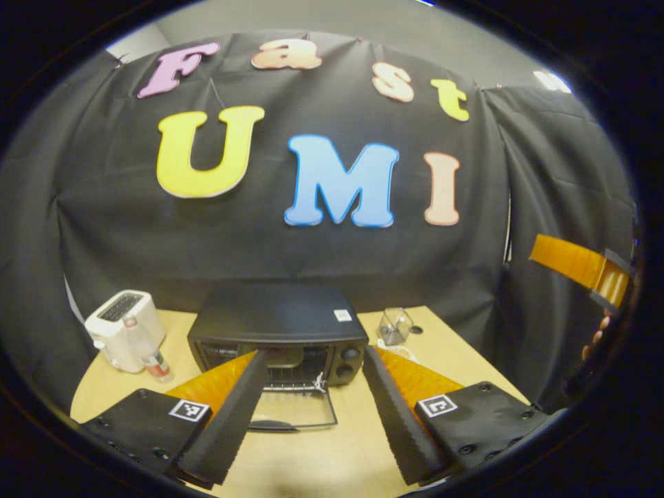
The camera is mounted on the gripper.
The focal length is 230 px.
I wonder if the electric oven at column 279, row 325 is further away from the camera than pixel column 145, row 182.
No.
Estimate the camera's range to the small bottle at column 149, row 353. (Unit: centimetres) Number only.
28.8
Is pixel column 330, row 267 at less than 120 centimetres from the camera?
Yes.
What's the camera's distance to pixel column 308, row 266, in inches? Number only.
27.4
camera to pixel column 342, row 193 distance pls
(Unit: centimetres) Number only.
67.4
